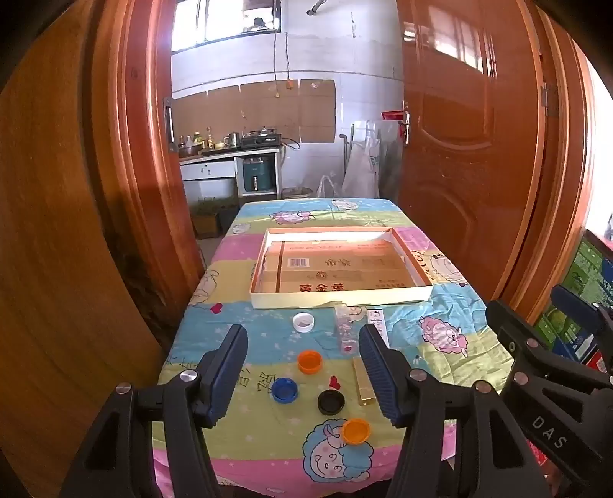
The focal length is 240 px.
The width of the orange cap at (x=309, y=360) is three centimetres.
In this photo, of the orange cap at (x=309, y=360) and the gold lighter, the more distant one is the orange cap.
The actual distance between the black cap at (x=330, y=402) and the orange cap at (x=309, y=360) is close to six centimetres.
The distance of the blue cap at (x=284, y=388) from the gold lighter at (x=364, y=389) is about nine centimetres.
